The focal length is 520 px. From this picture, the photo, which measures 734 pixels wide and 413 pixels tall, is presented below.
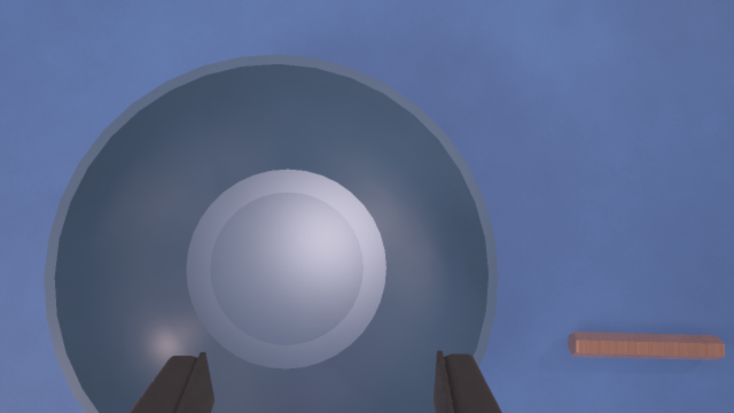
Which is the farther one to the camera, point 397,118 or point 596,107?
point 596,107

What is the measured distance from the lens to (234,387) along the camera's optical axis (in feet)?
0.592

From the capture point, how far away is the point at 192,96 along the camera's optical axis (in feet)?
0.533

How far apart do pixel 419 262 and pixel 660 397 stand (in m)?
0.110

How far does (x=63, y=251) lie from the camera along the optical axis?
154 mm

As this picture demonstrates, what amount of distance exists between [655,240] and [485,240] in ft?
0.285

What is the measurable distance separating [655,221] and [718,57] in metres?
0.071

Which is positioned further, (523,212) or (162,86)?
(523,212)

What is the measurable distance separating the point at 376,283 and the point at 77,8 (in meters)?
0.151

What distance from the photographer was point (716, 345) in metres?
0.193

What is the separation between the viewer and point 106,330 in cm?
16.4

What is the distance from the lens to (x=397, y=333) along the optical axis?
184 mm

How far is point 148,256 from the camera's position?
0.586 ft

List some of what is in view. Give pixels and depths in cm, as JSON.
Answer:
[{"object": "bowl", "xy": [271, 244], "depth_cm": 18.9}]

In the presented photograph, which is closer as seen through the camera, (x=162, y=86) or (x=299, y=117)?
(x=162, y=86)

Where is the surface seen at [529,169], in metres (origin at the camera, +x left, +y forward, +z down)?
(-0.063, 0.201, -0.014)

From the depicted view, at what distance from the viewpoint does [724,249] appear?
0.204 meters

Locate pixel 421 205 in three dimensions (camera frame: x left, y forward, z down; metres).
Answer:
(-0.019, 0.180, 0.000)
